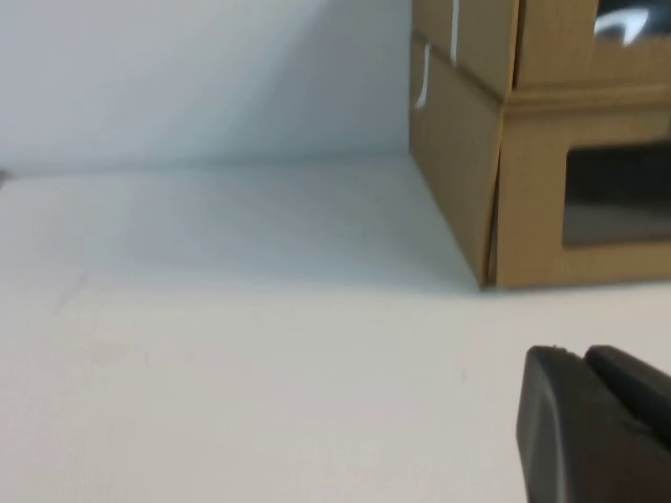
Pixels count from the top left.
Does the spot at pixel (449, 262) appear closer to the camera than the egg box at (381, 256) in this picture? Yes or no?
I can't find the egg box in this picture.

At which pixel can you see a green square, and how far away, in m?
This photo doesn't show any green square.

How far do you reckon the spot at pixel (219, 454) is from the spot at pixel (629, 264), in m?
~0.256 m

